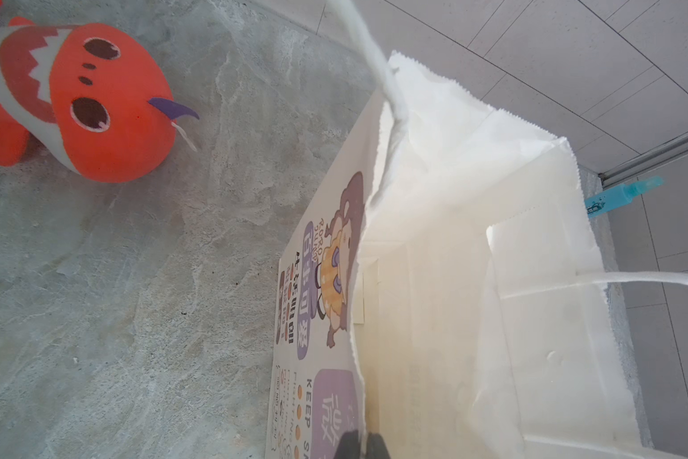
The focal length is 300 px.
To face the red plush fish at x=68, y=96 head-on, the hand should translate 8.5 inches left and 3.9 inches up.
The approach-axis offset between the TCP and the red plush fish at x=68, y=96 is 7.9 inches.
